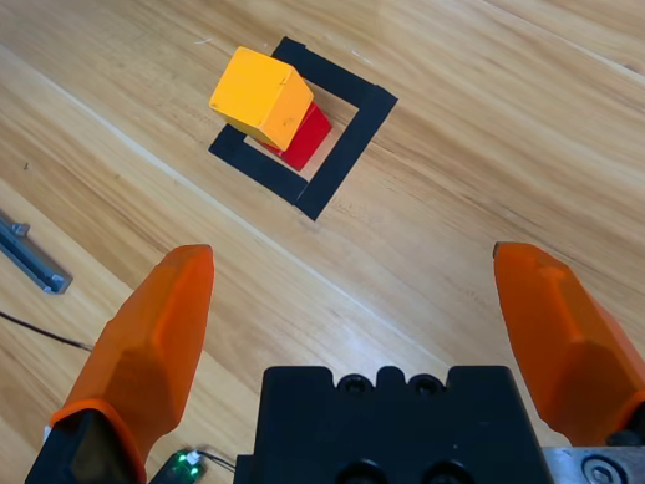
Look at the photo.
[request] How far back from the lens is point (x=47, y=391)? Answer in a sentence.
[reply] It's roughly 37.5 centimetres from the lens.
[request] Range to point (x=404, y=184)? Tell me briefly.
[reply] 32.4 centimetres from the camera.
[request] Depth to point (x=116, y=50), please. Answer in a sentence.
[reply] The depth is 40.2 centimetres.
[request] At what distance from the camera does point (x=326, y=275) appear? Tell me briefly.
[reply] Looks like 33.0 centimetres.
